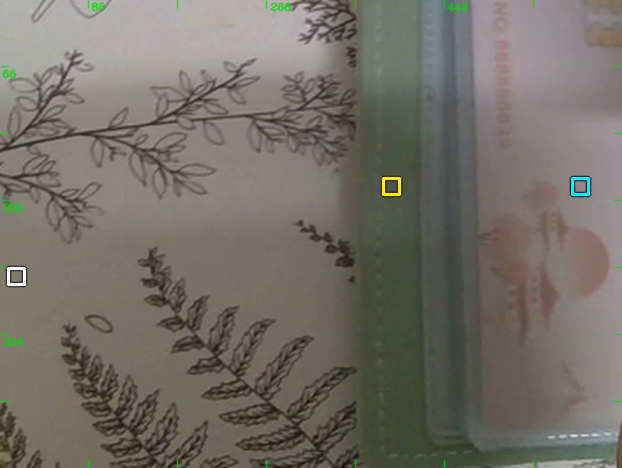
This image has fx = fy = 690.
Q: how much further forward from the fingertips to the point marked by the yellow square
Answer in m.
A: ~0.043 m
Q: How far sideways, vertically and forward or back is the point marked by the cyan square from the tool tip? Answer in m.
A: right 0.046 m, then up 0.014 m, then forward 0.043 m
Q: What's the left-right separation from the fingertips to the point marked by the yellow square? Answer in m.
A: right 0.011 m
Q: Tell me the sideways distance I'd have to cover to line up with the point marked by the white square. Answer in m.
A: left 0.057 m
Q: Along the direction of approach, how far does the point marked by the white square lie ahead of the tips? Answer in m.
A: ~0.034 m
